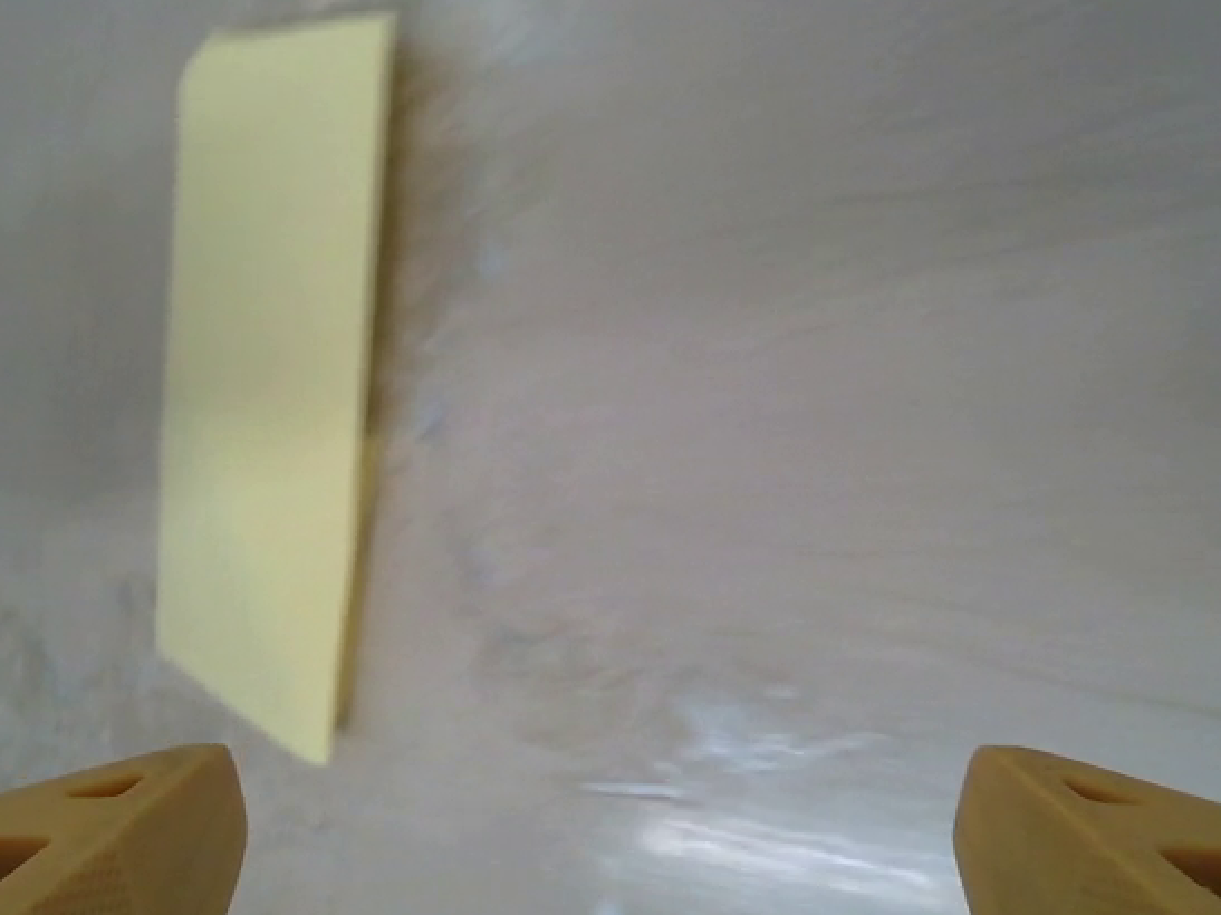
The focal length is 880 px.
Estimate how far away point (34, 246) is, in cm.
32.9
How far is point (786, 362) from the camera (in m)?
0.178
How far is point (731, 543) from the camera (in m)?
0.187
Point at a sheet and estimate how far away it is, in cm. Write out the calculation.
Location: (275, 387)
Endpoints: (252, 725), (289, 27)
Size in the image = sqrt((289 - 252)^2 + (725 - 27)^2) = 699 px
Physical size ≈ 21.0 cm
Depth = focal length * physical size / size in the image = 880 * 21.0 / 699 = 26.4 cm
